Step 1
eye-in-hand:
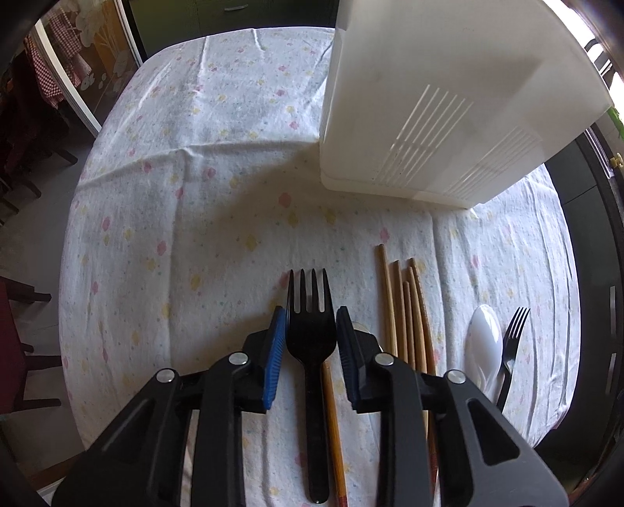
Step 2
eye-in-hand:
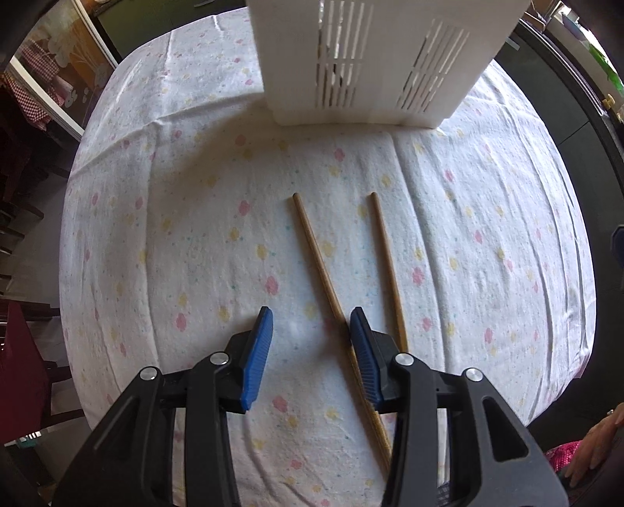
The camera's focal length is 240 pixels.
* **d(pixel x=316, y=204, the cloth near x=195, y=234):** 8 centimetres
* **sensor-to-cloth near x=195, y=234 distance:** 14 centimetres
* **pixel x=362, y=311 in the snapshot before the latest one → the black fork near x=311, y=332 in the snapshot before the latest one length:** 4 centimetres
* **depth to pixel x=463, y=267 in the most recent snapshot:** 14 centimetres
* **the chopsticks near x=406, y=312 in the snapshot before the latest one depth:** 14 centimetres
